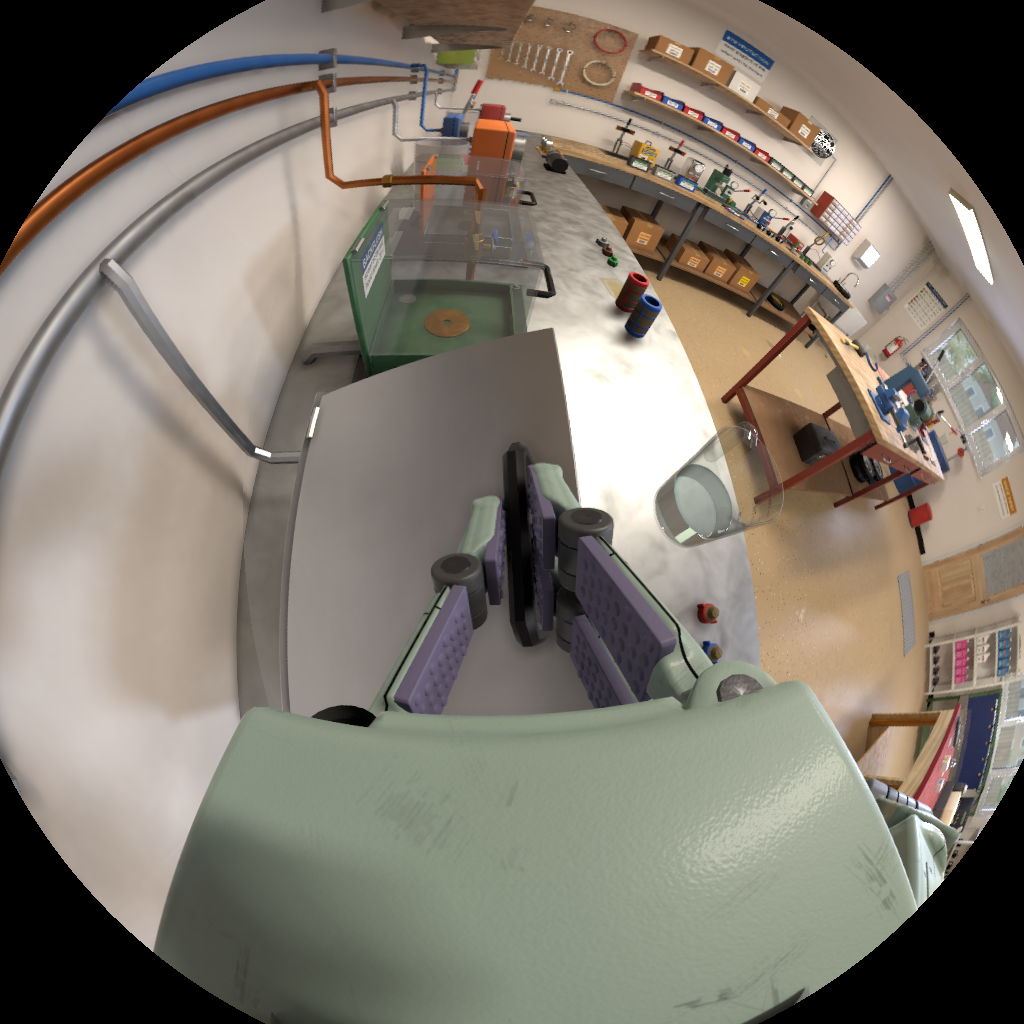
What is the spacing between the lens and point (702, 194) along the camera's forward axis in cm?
156.8

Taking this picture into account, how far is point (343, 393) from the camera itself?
245 mm

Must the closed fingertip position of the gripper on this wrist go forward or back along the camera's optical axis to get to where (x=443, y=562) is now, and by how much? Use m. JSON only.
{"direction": "back", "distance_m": 0.035}

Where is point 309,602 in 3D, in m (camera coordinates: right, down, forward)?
(-0.133, 0.059, 0.193)

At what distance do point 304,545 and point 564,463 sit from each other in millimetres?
181

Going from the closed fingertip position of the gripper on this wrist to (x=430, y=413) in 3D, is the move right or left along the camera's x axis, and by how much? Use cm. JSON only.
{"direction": "left", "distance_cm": 5.5}

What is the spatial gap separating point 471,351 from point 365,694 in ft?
0.754

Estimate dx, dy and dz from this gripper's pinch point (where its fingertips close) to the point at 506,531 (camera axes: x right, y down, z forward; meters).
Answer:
(-0.005, -0.001, 0.004)

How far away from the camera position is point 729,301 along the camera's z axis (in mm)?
2536

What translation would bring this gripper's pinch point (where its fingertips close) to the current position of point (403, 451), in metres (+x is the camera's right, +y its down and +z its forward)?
(-0.071, -0.047, 0.076)

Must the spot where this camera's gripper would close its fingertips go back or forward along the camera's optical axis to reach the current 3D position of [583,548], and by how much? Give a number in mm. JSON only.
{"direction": "back", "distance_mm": 51}

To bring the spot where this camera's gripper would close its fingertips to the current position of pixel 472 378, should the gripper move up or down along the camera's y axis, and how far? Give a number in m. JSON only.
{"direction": "up", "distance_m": 0.095}

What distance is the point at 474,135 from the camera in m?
0.398

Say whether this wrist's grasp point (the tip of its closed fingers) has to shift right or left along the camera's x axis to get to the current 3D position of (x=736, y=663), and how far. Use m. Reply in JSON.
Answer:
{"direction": "right", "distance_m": 0.032}

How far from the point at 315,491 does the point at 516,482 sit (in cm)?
16.6

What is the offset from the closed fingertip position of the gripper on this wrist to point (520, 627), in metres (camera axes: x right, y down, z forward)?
(0.001, 0.034, -0.009)

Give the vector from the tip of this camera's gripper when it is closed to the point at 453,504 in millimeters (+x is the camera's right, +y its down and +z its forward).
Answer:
(-34, -13, 55)

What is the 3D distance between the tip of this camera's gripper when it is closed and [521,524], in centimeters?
0.4

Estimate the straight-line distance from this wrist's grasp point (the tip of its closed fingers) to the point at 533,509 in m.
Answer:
0.017

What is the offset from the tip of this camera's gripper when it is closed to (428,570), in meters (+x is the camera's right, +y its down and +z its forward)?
(-0.047, 0.023, 0.047)
